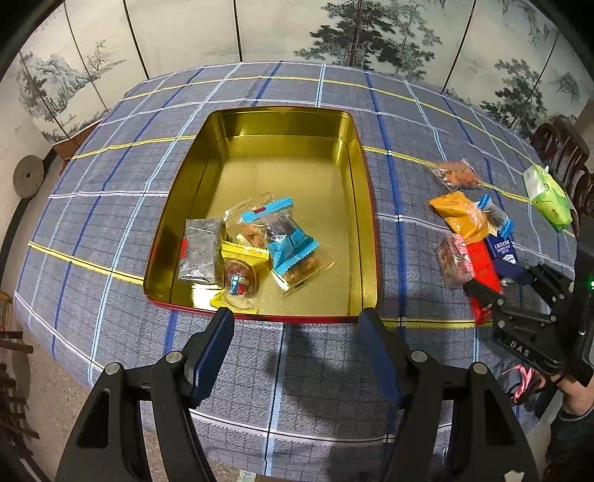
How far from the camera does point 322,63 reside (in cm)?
41.4

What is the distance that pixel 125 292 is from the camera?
190mm

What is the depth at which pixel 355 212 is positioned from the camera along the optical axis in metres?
0.23

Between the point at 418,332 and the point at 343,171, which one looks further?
the point at 343,171

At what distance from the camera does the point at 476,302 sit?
182 millimetres

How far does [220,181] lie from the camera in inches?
9.68

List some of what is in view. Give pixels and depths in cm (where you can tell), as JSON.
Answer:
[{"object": "plaid cloth", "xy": [297, 389], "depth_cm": 16.2}, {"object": "gold-lined red tin", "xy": [356, 207]}, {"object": "dark wooden chair", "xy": [568, 159]}, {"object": "painted folding screen", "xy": [259, 29]}]

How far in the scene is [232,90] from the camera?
346 mm

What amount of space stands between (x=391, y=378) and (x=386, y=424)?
0.13m

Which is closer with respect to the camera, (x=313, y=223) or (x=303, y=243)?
(x=303, y=243)

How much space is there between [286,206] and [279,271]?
0.05 metres

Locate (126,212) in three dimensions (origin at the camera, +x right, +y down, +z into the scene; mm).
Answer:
(-217, -51, 231)

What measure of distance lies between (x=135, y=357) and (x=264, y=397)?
131 millimetres

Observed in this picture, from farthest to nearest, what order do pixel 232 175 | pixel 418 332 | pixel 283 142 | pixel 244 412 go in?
pixel 283 142 > pixel 232 175 > pixel 418 332 > pixel 244 412

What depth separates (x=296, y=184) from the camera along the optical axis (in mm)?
244

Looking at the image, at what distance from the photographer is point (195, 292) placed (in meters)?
0.19

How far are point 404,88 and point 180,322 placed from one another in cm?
59.6

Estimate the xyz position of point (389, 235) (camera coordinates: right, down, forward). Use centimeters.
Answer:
(9.6, -1.7, 22.0)
